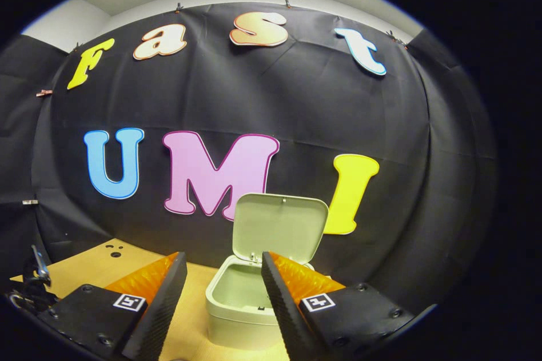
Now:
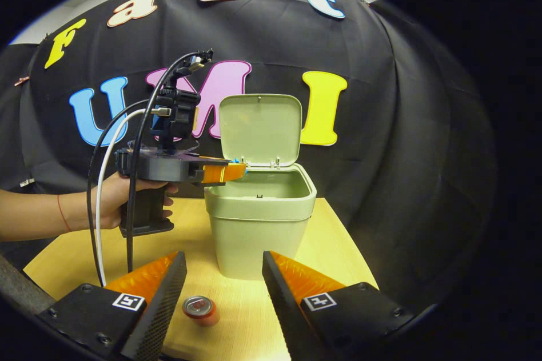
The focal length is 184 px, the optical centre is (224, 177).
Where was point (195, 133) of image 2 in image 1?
[207, 211]
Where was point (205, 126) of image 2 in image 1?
[219, 206]
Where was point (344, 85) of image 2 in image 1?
[375, 170]
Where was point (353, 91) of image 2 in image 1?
[382, 174]
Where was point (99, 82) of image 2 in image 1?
[116, 127]
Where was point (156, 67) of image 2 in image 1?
[176, 126]
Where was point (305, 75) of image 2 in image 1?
[337, 160]
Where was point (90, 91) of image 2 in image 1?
[105, 135]
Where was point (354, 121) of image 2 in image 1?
[377, 206]
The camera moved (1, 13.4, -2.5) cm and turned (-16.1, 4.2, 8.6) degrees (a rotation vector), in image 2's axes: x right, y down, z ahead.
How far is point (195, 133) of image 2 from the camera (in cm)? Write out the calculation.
Match in image 1: (207, 211)
Lens distortion: too large to triangulate
Depth ≈ 59.9 cm
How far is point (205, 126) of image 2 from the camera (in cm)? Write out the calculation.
Match in image 1: (219, 206)
Lens distortion: too large to triangulate
Depth ≈ 58.2 cm
